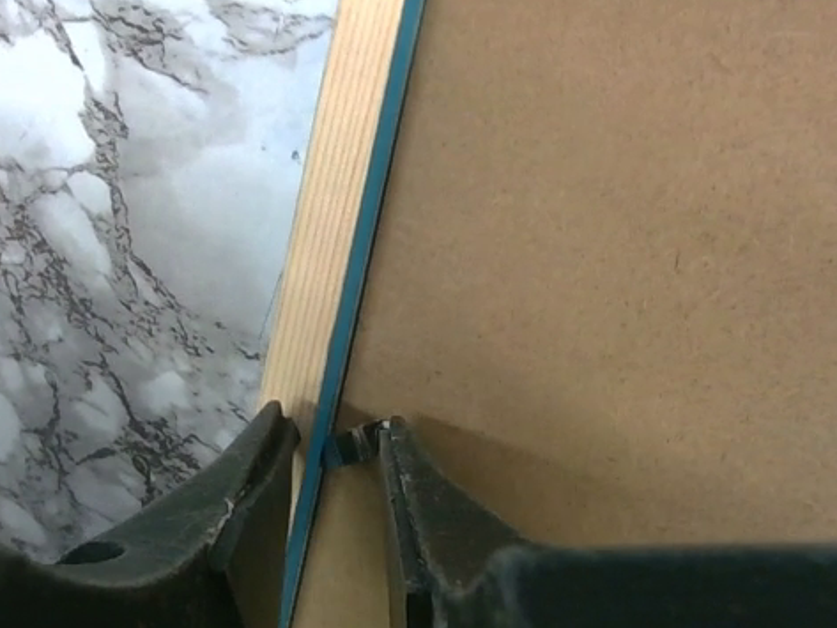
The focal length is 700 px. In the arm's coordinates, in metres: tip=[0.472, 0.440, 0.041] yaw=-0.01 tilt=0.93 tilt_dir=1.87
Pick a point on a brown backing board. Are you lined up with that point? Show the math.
Brown backing board: at (643, 321)
Going straight down, the gripper lands at: (355, 429)
Offset right in the image ≈ 0.061 m
Offset up in the image ≈ 0.023 m
Image right, in the arm's axes = (cos(yaw), sin(yaw)) = (cos(-0.01), sin(-0.01)) = (1.000, -0.010)
Image up, in the arm's axes = (-sin(yaw), cos(yaw)) = (0.010, 1.000)
Move = offset right · image right + offset up · image up = 0.061 · (1.000, -0.010) + 0.023 · (0.010, 1.000) = (0.061, 0.022) m
Goal = tip + move = (0.472, 0.440) + (0.061, 0.022) = (0.533, 0.462) m
Distance to move = √(0.061² + 0.022²) = 0.065 m
Lined up (within 0.02 m)? 0.065 ≥ 0.02, so no
